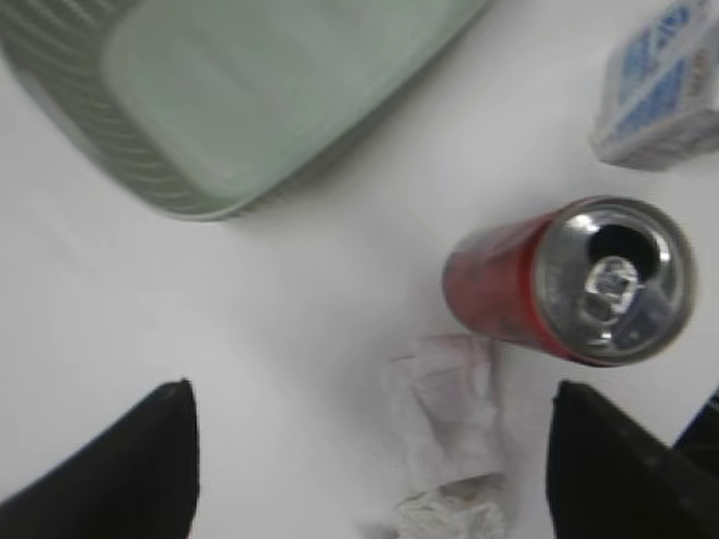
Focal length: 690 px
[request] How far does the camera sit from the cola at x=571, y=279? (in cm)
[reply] approximately 22.0 cm
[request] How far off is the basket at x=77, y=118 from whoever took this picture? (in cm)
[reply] approximately 28.1 cm
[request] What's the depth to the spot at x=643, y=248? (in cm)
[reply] approximately 22.0 cm
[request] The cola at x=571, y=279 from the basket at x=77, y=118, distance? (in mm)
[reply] approximately 201 mm
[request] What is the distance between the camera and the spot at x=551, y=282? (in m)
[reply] approximately 0.221 m
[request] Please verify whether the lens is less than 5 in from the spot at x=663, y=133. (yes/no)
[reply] no
